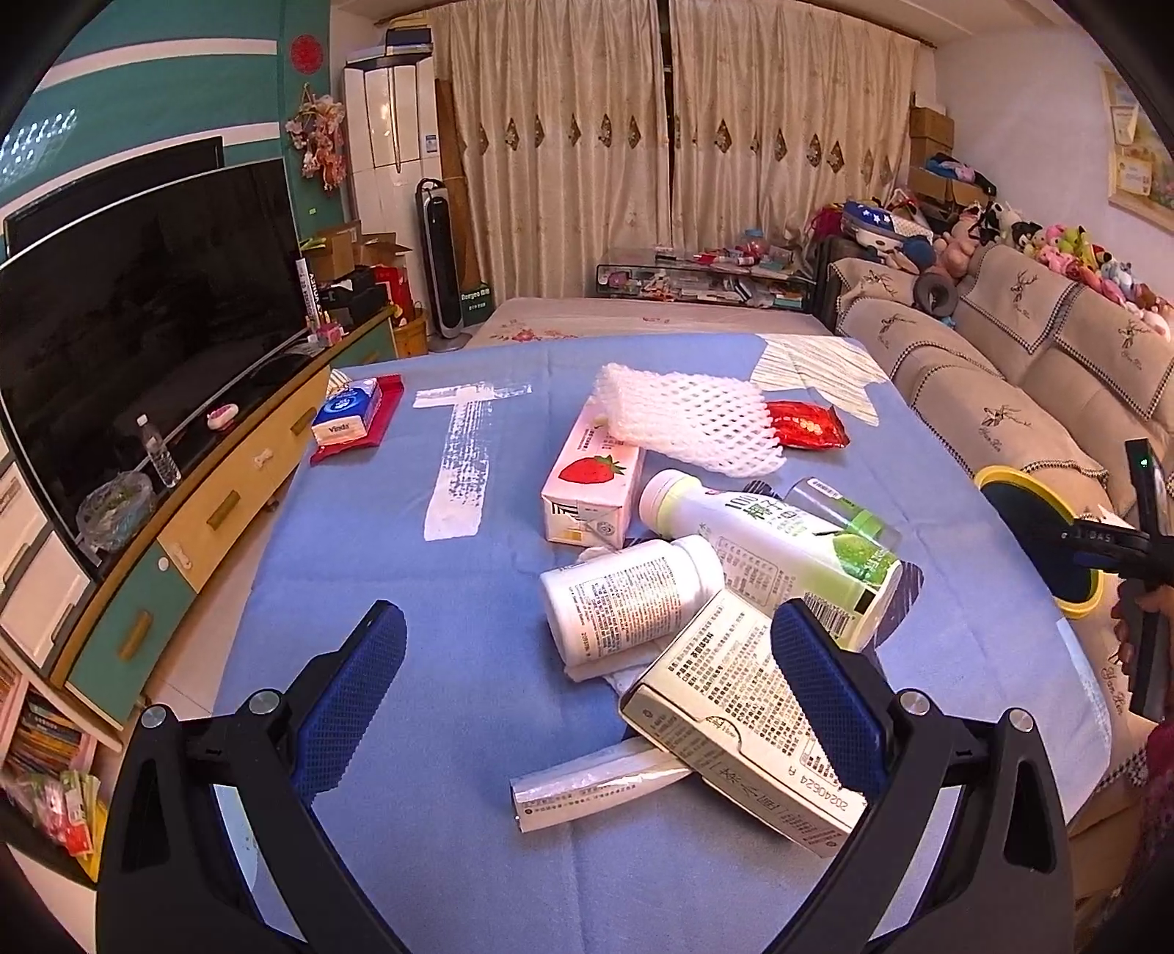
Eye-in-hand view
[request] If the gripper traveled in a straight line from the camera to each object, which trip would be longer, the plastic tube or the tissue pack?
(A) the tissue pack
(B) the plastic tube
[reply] (A) the tissue pack
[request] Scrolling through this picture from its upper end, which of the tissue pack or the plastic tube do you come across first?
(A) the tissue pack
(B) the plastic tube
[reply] (A) the tissue pack
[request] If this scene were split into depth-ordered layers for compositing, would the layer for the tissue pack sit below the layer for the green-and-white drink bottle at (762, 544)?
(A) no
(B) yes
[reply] (B) yes
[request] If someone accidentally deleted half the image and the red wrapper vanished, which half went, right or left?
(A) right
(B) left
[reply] (A) right
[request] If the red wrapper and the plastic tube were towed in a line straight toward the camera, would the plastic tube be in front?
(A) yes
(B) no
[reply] (A) yes
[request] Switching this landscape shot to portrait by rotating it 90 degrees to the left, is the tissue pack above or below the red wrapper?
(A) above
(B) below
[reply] (B) below
